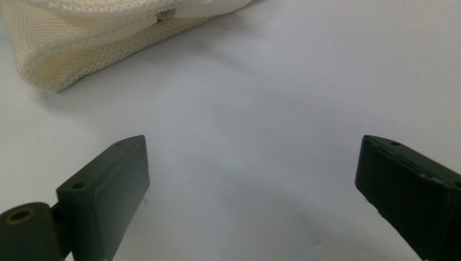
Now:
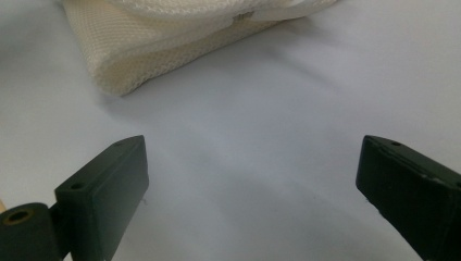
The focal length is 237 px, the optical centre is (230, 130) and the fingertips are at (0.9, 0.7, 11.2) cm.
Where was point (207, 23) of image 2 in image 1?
[131, 20]
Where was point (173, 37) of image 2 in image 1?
[100, 34]
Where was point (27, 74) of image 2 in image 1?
out of view
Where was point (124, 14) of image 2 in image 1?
[52, 14]
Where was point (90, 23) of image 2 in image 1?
[20, 23]
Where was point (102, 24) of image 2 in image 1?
[31, 24]
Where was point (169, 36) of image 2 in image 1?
[95, 33]
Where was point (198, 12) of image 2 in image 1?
[116, 10]
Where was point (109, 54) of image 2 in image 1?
[34, 51]
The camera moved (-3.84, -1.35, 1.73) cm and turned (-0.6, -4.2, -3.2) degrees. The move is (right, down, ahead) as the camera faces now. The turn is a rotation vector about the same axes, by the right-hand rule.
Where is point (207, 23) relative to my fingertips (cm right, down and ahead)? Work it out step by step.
Same point in image 1: (131, 20)
Lens distortion: small
Corrected for the turn = (131, 20) rotated by (0.6, 4.2, 3.2) degrees = (157, 15)
Shift in x = 157 − 207 = -50 px
Pixels from centre = 157 − 230 = -73 px
Depth = (focal length × move right − pixels from centre × move ahead) ÷ shift = (237 × (-3.84) − (-73) × 1.73) ÷ (-50) = (-910.08 − (-126.29)) ÷ (-50) = -783.79 ÷ (-50) = 15.7 cm
Right of the camera = (x − centre x) × depth ÷ focal length = (207 − 230) × 15.7 ÷ 237 = -1.5 cm
Down from the camera = (y − centre y) × depth ÷ focal length = (23 − 130) × 15.7 ÷ 237 = -7.1 cm
From the fingertips = (right, down, depth) − fingertips = (-1.5, -7.1, 15.7) − (0.9, 0.7, 11.2) = (-2.4, -7.8, 4.5) cm
Would closing now pinch that exact spot? no
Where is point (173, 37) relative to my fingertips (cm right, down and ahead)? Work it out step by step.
Same point in image 1: (100, 34)
Lens distortion: small
Corrected for the turn = (100, 34) rotated by (0.6, 4.2, 3.2) degrees = (127, 28)
Shift in x = 127 − 173 = -46 px
Pixels from centre = 127 − 230 = -103 px
Depth = (focal length × move right − pixels from centre × move ahead) ÷ shift = (237 × (-3.84) − (-103) × 1.73) ÷ (-46) = (-910.08 − (-178.19)) ÷ (-46) = -731.89 ÷ (-46) = 15.9 cm
Right of the camera = (x − centre x) × depth ÷ focal length = (173 − 230) × 15.9 ÷ 237 = -3.8 cm
Down from the camera = (y − centre y) × depth ÷ focal length = (37 − 130) × 15.9 ÷ 237 = -6.2 cm
From the fingertips = (right, down, depth) − fingertips = (-3.8, -6.2, 15.9) − (0.9, 0.7, 11.2) = (-4.7, -6.9, 4.7) cm
Would closing now pinch that exact spot? no
